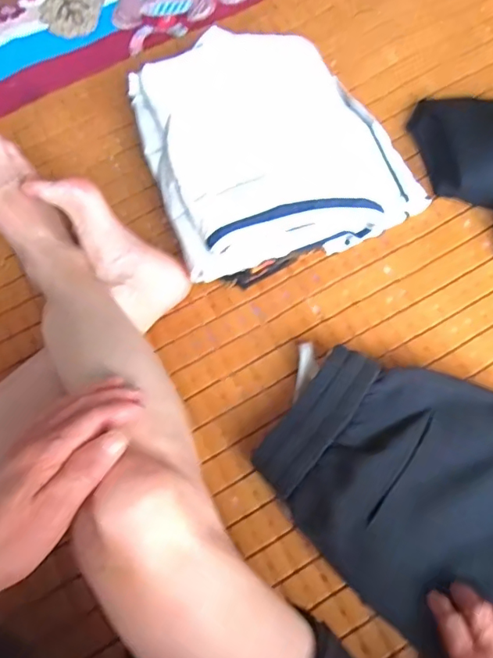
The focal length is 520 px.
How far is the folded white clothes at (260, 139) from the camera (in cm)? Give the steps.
Opposite edges: (218, 27), (305, 252)
Actual size ≈ 29.3 cm
Size in pixels = √((305 - 218)² + (252 - 27)²) = 241 px
Depth = focal length · actual size / size in pixels = 520 · 29.3 / 241 = 63.2 cm
